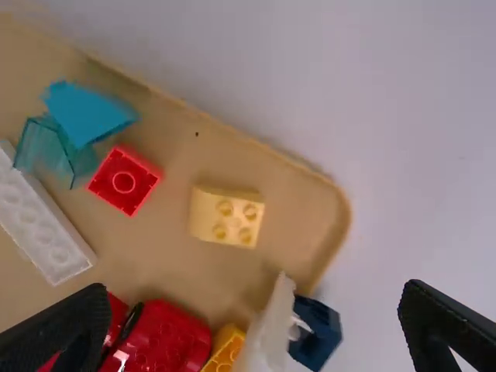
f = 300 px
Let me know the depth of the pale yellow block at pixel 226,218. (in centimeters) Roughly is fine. The depth is 20 centimeters.
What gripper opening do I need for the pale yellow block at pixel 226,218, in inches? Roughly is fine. I'd put it at 2 inches.
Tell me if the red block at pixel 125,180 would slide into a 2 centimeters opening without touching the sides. no
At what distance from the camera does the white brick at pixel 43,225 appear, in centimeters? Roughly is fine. Its depth is about 20 centimeters.
